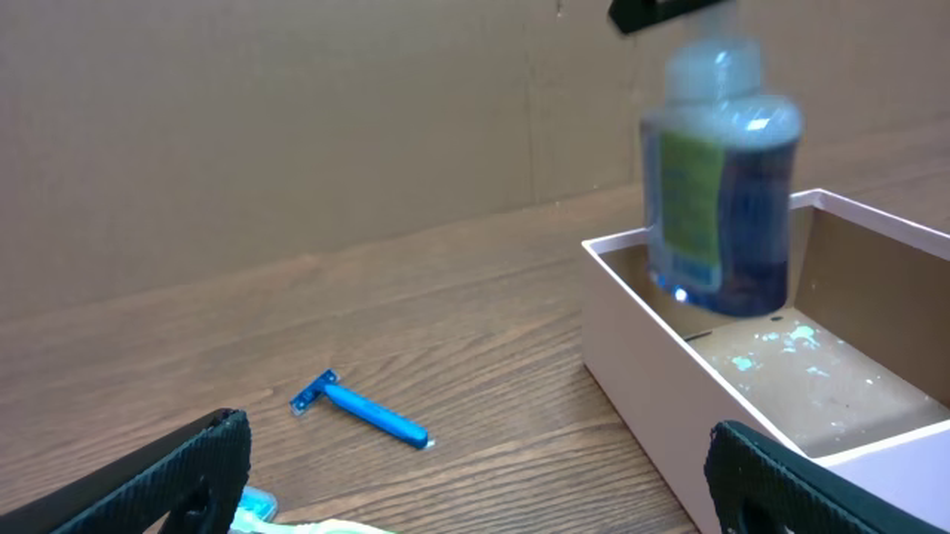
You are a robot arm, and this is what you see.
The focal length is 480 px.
The along-axis distance from the fingertips to the bottle located at 720,135 works out to 14.9 cm.
Seen from the wrist camera, the bottle located at 720,135 sits off the gripper axis vertically, at 3.1 cm up.
The lateral offset of the bottle located at 720,135 from the gripper fingertips is 11.0 cm right.
Measured sideways from the fingers, the position of the blue razor located at 358,405 is 8.2 cm left.
The forward distance from the fingertips along the tool axis to the blue razor located at 358,405 is 18.8 cm.
